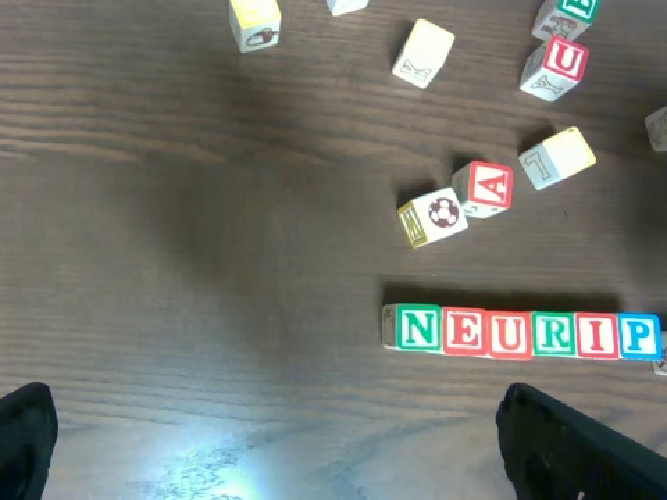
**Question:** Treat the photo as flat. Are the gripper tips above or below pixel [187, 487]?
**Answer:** above

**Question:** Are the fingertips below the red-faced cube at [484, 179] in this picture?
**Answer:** yes

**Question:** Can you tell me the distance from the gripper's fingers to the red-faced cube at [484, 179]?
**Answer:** 267 millimetres

